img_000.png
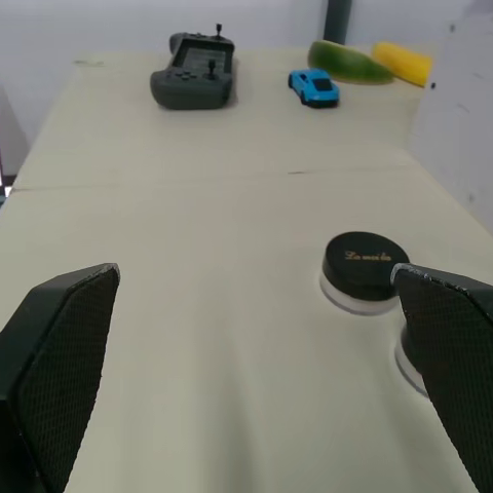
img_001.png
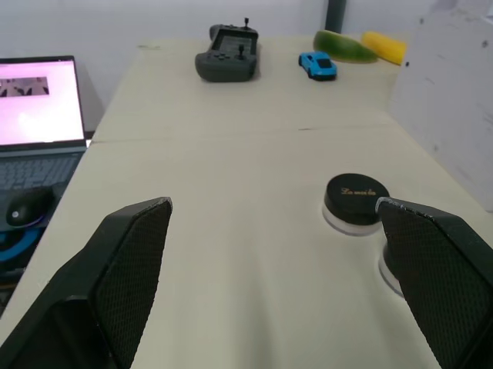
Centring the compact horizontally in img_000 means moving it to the left.
